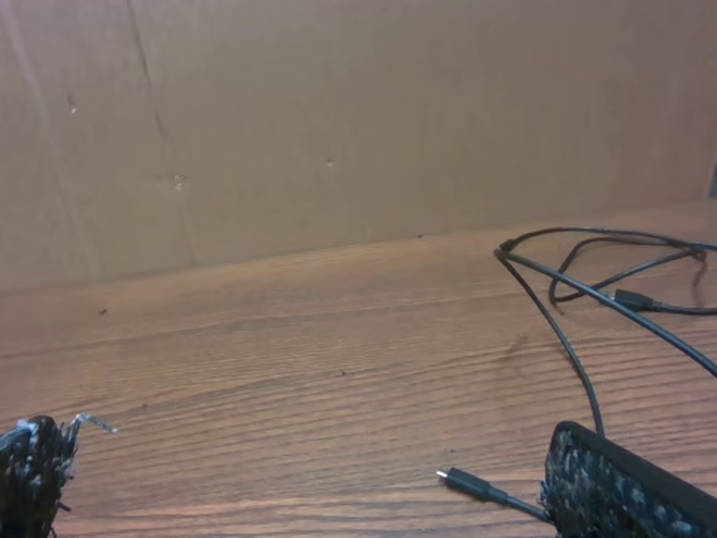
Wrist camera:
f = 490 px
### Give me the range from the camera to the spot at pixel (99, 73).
53.1 cm

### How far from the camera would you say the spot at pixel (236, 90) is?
55.2 cm

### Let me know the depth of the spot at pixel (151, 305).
55.1 cm

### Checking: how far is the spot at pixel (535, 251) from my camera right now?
56.9 cm

